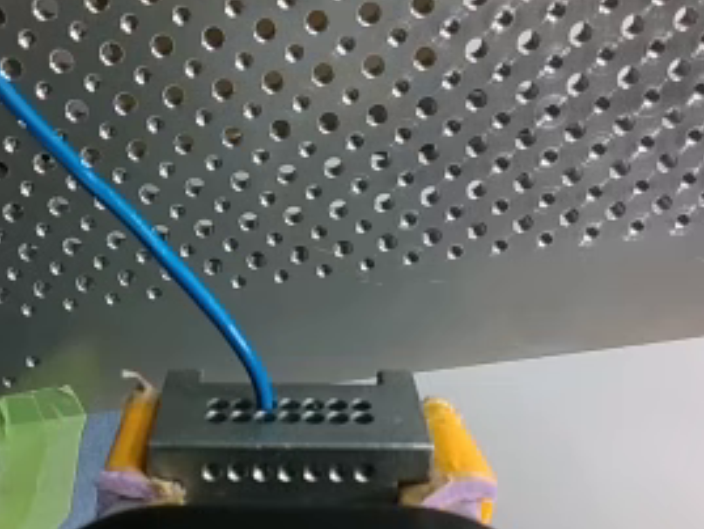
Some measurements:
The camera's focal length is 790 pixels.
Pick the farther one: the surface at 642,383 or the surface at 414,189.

Probably the surface at 642,383.

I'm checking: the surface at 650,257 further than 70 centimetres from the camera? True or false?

False.

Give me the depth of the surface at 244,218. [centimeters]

It's about 34.8 centimetres away.

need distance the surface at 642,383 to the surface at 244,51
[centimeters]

About 26.8 centimetres apart.

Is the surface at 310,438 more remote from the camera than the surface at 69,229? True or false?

False.

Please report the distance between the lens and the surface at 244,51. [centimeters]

The camera is 30.8 centimetres from the surface at 244,51.

